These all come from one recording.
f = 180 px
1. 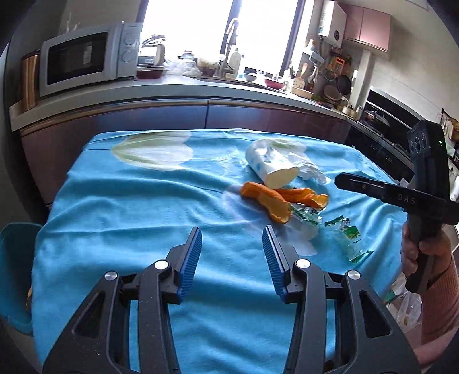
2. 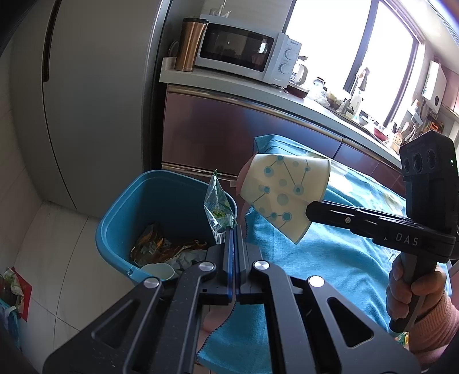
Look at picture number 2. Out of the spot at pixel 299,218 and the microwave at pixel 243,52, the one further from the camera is the microwave at pixel 243,52.
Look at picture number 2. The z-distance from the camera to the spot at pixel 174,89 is 506mm.
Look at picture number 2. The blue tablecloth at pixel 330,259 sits 197mm from the camera.
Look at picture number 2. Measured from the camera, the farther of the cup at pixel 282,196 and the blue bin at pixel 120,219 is the blue bin.
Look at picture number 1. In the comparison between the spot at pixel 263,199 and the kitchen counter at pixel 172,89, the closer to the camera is the spot at pixel 263,199.
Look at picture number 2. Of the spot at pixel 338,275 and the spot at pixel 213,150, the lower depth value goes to the spot at pixel 338,275.
